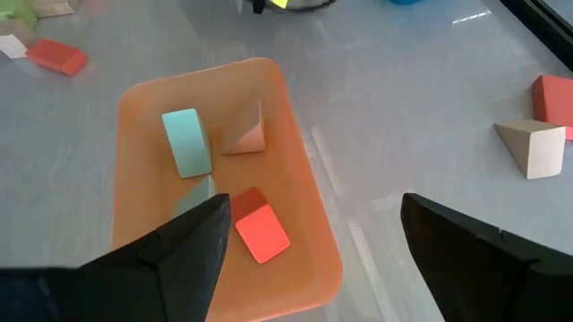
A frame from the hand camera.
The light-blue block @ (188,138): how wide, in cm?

3.2cm.

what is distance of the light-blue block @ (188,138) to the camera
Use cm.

24.7cm.

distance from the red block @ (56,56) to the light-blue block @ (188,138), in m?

0.216m.

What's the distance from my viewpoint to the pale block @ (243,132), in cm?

24.9cm.

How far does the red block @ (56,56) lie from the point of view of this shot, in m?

0.325m.

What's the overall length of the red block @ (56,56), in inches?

2.4in.

